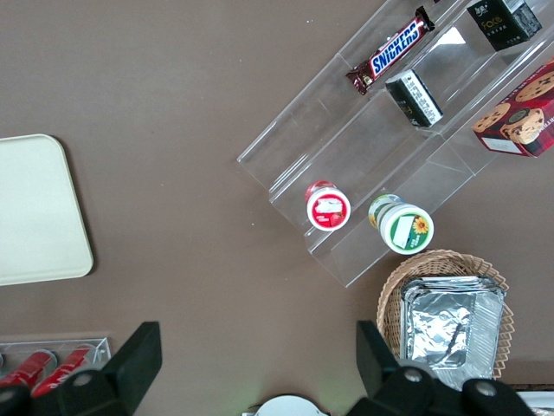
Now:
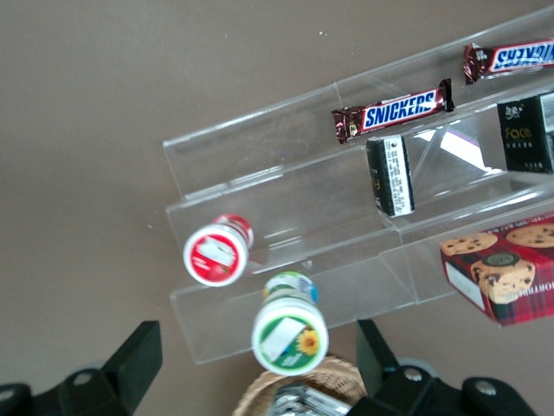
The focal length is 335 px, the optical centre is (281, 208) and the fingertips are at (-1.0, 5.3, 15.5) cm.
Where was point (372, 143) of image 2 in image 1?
[392, 84]
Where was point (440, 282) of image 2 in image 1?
[483, 153]
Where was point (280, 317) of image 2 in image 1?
[397, 218]
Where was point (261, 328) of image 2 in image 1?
[388, 231]
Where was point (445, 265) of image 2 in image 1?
[482, 140]
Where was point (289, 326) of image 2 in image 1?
[405, 221]
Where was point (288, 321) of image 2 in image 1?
[403, 218]
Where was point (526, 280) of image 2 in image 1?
[539, 120]
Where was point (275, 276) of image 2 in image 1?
[372, 203]
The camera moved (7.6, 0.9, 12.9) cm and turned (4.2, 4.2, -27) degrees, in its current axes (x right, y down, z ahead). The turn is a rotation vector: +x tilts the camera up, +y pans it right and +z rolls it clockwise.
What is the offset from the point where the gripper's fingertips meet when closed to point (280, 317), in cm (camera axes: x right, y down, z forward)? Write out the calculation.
Same point in image 1: (397, 218)
Lens distortion: small
Without the rotation = (397, 218) rotated by (-4.2, -4.2, 27) degrees = (350, 287)
Parallax in x = 350 - 280 = 70 px
Pixels from centre = 350 - 281 = 69 px
Depth = (focal length * move right - pixels from centre * move ahead) / parallax = (335 * 7.6 - 69 * 12.9) / 70 = (2546 - 890.1) / 70 = 1655.9 / 70 = 23.7 cm
Right of the camera = (x - centre x) * depth / focal length = (280 - 281) * 23.7 / 335 = -0.1 cm
Down from the camera = (y - centre y) * depth / focal length = (317 - 208) * 23.7 / 335 = 7.7 cm
Offset = (right, down, depth) - fingertips = (-0.1, 7.7, 23.7) - (-1.0, 5.3, 15.5) = (0.9, 2.4, 8.2) cm
Between the fingers? no
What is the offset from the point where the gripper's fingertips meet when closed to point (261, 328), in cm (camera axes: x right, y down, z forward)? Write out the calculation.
Same point in image 1: (388, 231)
Lens distortion: small
Without the rotation = (388, 231) rotated by (-4.2, -4.2, 27) degrees = (336, 295)
Parallax in x = 336 - 261 = 75 px
Pixels from centre = 336 - 281 = 55 px
Depth = (focal length * move right - pixels from centre * move ahead) / parallax = (335 * 7.6 - 55 * 12.9) / 75 = (2546 - 709.5) / 75 = 1836.5 / 75 = 24.5 cm
Right of the camera = (x - centre x) * depth / focal length = (261 - 281) * 24.5 / 335 = -1.5 cm
Down from the camera = (y - centre y) * depth / focal length = (328 - 208) * 24.5 / 335 = 8.8 cm
Offset = (right, down, depth) - fingertips = (-1.5, 8.8, 24.5) - (-1.0, 5.3, 15.5) = (-0.5, 3.5, 9.0) cm
Between the fingers? no
